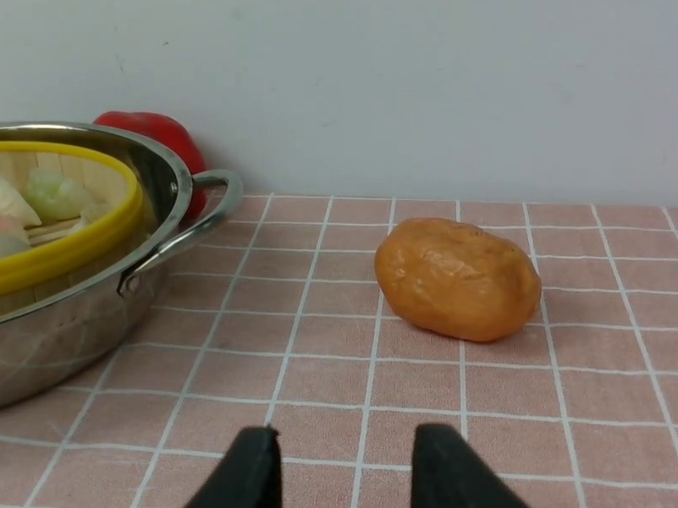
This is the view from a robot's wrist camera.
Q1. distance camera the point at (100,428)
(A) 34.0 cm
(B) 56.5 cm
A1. A

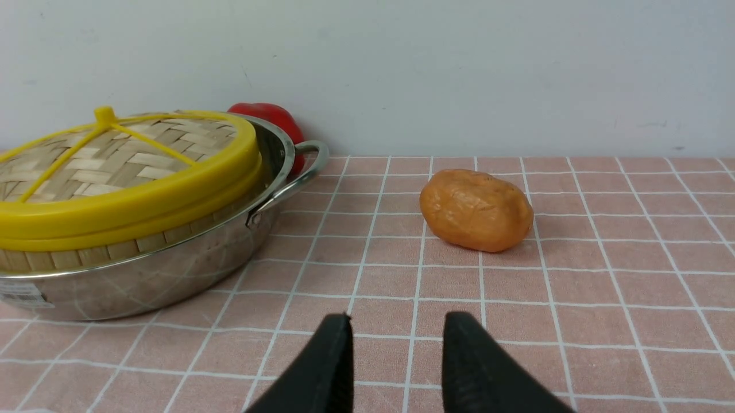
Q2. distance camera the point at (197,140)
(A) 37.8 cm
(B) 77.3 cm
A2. A

